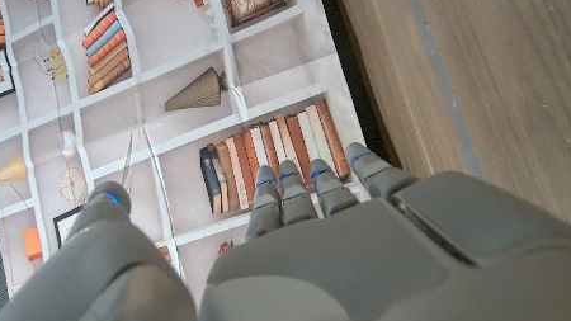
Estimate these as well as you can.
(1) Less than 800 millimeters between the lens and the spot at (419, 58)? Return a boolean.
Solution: True
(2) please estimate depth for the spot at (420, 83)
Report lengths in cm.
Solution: Roughly 34.3 centimeters from the viewpoint.
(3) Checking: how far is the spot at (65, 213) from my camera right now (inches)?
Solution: Its depth is about 21.6 inches.
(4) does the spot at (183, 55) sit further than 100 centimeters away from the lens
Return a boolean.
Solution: False
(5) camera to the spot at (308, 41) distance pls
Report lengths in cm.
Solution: About 51.4 centimeters.
